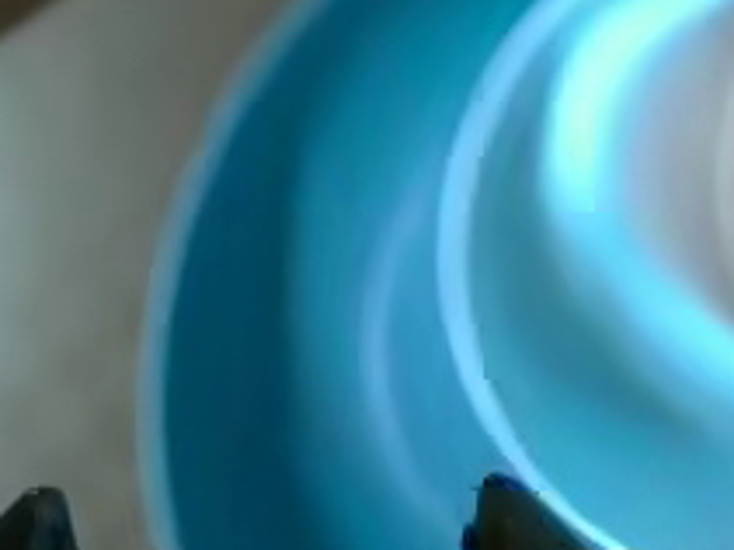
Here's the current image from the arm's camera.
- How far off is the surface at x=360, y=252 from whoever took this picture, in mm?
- ~235 millimeters
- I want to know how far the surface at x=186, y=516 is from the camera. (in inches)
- ~7.7 inches
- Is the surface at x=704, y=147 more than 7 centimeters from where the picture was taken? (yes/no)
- Yes
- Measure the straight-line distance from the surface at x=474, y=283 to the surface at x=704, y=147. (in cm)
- ~7.1 centimeters
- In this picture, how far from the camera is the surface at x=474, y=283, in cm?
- ~22.1 centimeters
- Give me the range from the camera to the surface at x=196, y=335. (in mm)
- ~197 millimeters
